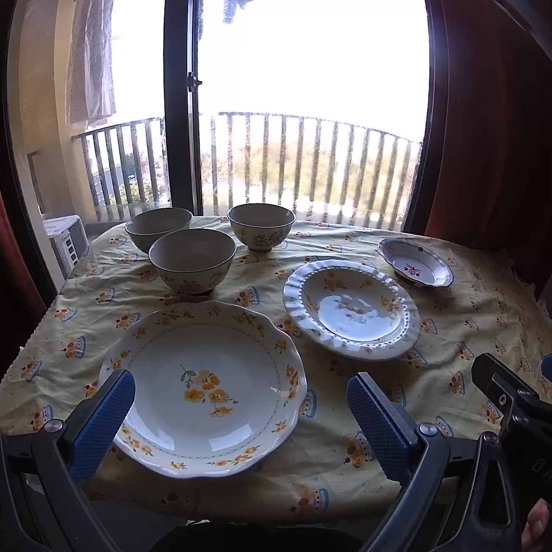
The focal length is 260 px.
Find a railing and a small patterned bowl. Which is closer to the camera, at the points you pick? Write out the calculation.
Railing: pixel (347, 173), depth ≈ 71.1 cm
Small patterned bowl: pixel (262, 230), depth ≈ 41.7 cm
Depths: 41.7 < 71.1
Closer: small patterned bowl
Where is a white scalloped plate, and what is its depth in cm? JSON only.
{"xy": [349, 307], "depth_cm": 35.8}
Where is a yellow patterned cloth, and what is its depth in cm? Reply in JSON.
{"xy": [323, 474], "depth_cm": 19.2}
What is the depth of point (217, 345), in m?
0.305
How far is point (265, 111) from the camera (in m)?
0.607
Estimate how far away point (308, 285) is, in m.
0.369
